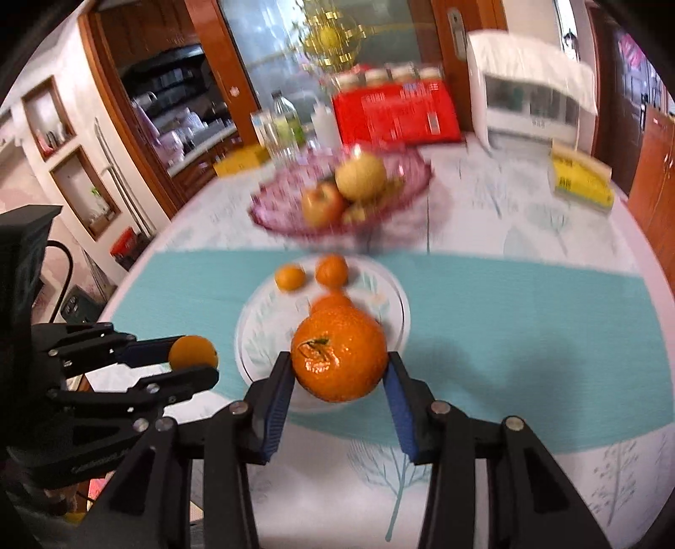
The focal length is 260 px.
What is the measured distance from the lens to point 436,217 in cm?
34.9

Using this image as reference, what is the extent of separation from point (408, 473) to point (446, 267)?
0.740 ft

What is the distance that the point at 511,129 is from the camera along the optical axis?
1.187 ft

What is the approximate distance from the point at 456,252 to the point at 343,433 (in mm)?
244

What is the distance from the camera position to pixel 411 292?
27.9cm

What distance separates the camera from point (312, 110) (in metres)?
0.64

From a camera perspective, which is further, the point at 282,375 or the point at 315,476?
the point at 315,476

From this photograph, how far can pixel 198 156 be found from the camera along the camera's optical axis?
1.35 meters

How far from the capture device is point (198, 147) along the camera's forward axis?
1345mm

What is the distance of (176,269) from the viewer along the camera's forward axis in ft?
1.44

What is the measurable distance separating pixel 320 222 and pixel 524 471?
1.140 feet

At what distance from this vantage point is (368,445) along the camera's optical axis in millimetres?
189

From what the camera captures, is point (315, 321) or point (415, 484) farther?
point (415, 484)

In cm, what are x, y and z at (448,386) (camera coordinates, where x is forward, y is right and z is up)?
(20.4, 9.8, -8.5)

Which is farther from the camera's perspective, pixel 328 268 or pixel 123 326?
pixel 123 326

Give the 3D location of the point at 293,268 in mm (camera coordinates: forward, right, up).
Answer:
(308, -54, 26)

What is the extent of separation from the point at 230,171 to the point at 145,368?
64.2cm

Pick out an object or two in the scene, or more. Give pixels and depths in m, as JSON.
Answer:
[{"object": "green stem", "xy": [320, 342], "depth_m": 0.102}, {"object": "orange", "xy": [192, 351], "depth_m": 0.142}]
